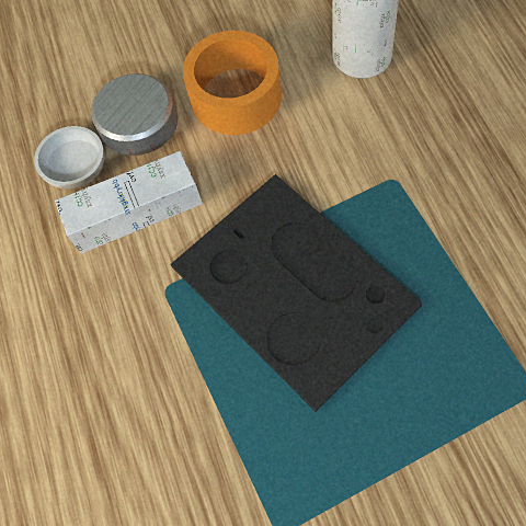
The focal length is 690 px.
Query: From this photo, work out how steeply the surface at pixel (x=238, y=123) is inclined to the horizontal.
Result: 90°
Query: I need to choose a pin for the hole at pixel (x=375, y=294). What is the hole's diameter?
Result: 0.02 meters
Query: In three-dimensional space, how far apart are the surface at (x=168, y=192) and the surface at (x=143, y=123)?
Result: 0.09 meters
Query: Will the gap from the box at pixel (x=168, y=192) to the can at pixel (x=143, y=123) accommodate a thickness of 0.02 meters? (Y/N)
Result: Y
